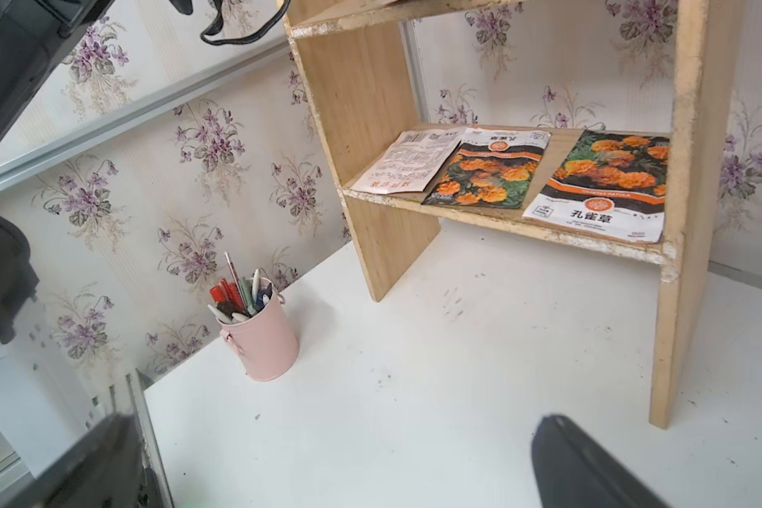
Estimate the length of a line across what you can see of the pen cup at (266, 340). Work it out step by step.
Actual size ≈ 8.6 cm
Endpoints: (239, 358), (290, 325)
Size in the image = sqrt((290 - 239)^2 + (358 - 325)^2) = 61 px
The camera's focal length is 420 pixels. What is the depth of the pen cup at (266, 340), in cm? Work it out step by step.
Depth = focal length * actual size / size in the image = 420 * 8.6 / 61 = 59.2 cm
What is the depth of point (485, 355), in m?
0.566
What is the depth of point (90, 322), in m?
0.706
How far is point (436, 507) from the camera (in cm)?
44.1
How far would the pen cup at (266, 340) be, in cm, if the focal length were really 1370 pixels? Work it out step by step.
Depth = focal length * actual size / size in the image = 1370 * 8.6 / 61 = 193.1 cm
